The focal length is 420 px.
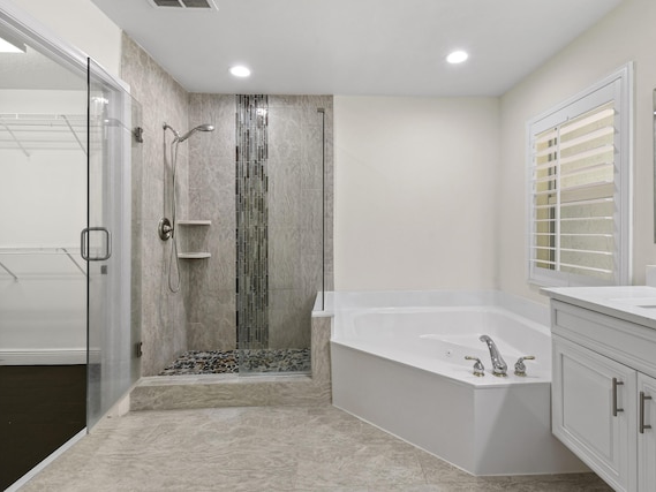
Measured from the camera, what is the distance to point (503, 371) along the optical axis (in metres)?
2.19

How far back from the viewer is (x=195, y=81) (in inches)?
133

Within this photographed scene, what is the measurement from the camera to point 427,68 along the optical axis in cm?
305

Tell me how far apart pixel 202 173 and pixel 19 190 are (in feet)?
5.31

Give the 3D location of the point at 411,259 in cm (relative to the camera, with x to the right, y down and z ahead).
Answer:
(73, 12, 371)

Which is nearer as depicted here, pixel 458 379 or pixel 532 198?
pixel 458 379

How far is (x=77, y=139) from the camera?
149 inches

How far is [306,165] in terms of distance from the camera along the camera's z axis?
295cm

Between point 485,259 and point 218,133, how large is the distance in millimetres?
2593

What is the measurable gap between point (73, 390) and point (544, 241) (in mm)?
3598

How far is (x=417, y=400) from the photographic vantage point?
91.8 inches

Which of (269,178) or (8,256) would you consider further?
(8,256)

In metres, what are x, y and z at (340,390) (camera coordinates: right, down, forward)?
(0.09, 0.97, 2.85)

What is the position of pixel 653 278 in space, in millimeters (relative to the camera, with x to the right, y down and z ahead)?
(1518, 151, 1942)

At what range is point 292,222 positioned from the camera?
2.92 meters

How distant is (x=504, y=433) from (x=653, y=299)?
3.00ft

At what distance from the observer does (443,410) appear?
86.3 inches

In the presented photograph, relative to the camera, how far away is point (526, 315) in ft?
10.4

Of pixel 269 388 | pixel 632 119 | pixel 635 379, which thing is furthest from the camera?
pixel 269 388

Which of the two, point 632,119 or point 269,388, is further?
point 269,388

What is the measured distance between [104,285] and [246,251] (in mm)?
878

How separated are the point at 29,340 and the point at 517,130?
451 centimetres

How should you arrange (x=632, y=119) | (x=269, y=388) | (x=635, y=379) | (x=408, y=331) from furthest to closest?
(x=408, y=331) > (x=269, y=388) > (x=632, y=119) > (x=635, y=379)
